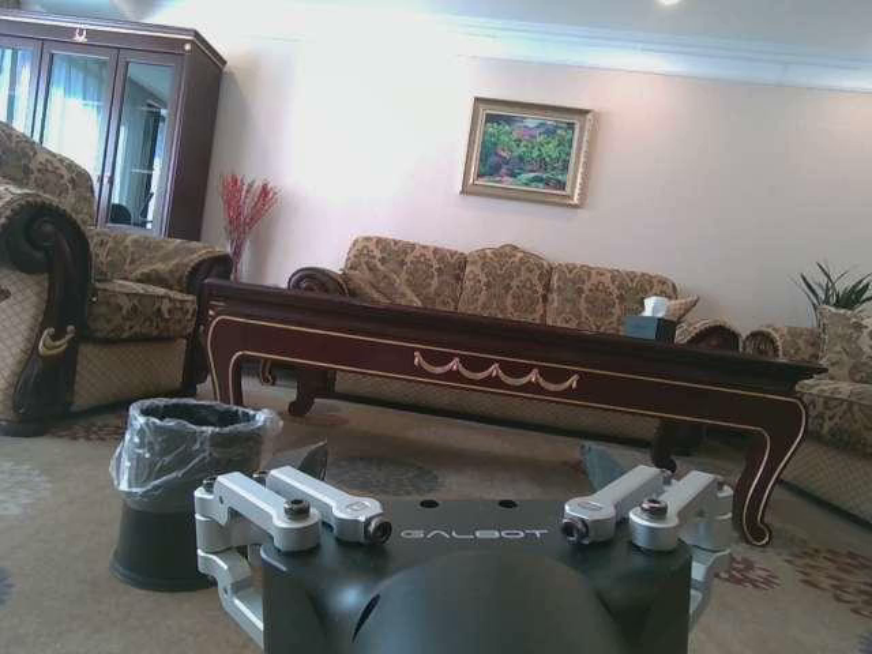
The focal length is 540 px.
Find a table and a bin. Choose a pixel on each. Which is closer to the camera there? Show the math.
Table: pixel (503, 367), depth ≈ 147.9 cm
Bin: pixel (184, 457), depth ≈ 83.1 cm
Comparison: 83.1 < 147.9
Closer: bin
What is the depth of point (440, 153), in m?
3.64
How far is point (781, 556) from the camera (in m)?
1.38
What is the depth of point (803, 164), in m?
3.40
